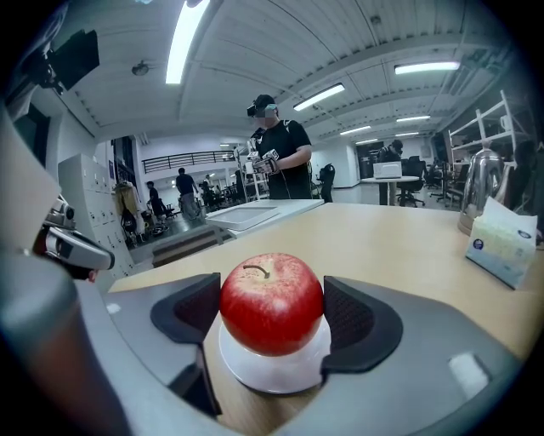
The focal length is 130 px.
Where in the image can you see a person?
(283, 157)

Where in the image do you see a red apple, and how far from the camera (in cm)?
[273, 302], 6.3 cm

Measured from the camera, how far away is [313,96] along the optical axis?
75.44 inches

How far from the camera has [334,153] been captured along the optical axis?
15.117ft

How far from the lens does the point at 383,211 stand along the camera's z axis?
1.318 feet

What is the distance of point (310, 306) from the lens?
0.066 meters

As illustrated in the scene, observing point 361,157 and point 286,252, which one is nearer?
point 286,252

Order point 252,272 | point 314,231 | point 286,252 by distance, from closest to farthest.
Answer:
point 252,272 → point 286,252 → point 314,231

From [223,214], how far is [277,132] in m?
0.732

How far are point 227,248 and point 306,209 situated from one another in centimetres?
44.3

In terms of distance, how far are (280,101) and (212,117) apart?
165.5 centimetres

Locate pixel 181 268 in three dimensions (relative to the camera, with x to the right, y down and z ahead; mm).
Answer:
(-245, 146, 290)

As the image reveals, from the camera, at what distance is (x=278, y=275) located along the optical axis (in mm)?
78

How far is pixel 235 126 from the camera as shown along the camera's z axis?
301.9 cm

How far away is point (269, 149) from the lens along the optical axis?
0.964m

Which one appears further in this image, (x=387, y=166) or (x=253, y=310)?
(x=387, y=166)

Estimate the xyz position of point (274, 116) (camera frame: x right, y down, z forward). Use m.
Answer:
(0.018, -0.764, 0.863)

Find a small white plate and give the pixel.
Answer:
(276,371)

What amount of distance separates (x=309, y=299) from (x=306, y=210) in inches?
24.24

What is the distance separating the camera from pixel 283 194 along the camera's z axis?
1.068m

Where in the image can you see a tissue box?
(503,248)
